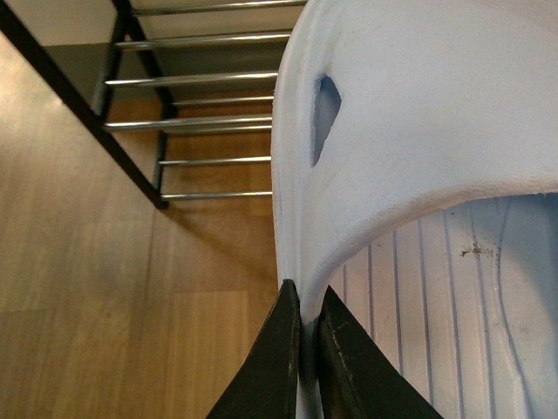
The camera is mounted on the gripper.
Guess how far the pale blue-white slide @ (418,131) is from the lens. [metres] It's roughly 0.070m from the lens.
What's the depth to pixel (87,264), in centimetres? 59.3cm from the camera.
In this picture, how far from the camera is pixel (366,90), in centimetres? It's 8.4cm away.
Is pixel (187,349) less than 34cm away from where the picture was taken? no
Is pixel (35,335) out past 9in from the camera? yes
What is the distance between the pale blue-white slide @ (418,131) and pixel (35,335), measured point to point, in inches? The distance is about 26.4in.
